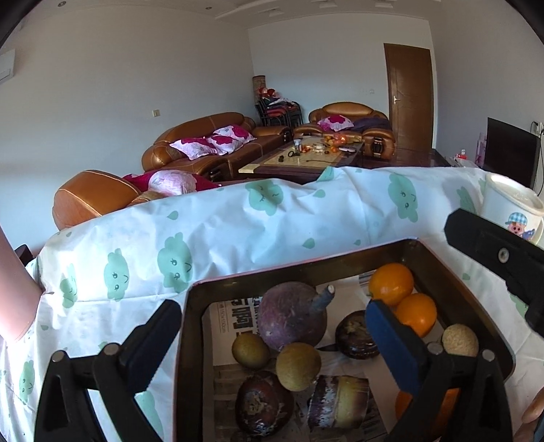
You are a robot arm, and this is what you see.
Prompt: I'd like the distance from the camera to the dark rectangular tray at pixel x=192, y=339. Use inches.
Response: about 5.2 in

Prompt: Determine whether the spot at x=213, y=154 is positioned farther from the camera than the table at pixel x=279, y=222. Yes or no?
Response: yes

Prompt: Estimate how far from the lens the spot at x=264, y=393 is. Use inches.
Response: about 3.8 in

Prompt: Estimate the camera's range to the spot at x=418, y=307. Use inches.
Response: about 4.9 in

